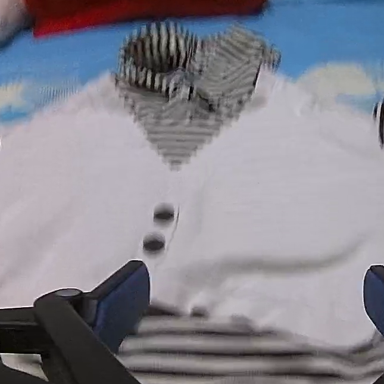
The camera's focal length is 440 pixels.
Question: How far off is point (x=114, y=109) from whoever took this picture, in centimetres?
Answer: 58 cm

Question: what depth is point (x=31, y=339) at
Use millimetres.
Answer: 86 mm

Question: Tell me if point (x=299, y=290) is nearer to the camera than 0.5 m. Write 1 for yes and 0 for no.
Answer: 1

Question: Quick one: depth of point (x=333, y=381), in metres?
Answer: 0.25 m

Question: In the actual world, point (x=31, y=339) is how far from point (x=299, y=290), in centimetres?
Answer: 26 cm

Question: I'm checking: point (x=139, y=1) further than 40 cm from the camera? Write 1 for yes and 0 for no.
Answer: 1

